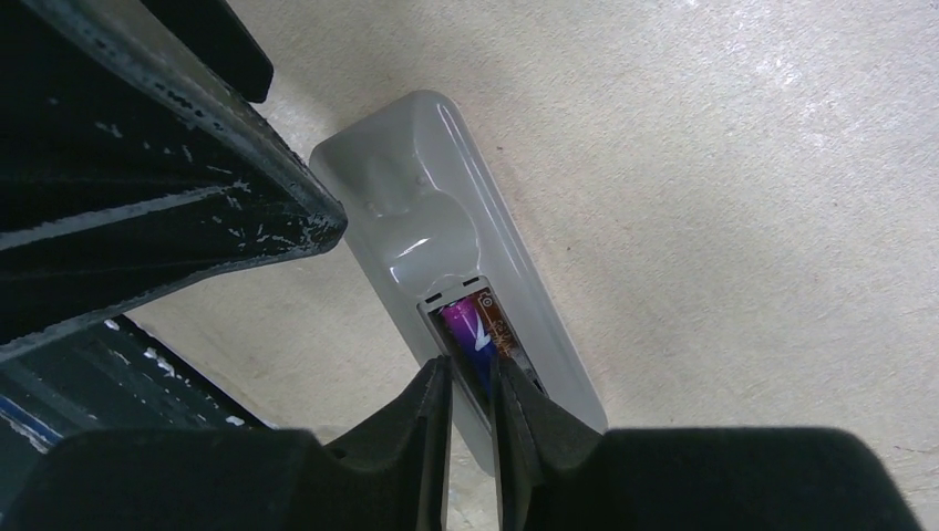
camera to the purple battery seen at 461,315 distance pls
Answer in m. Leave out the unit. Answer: 0.149
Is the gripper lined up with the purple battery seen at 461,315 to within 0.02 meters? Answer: yes
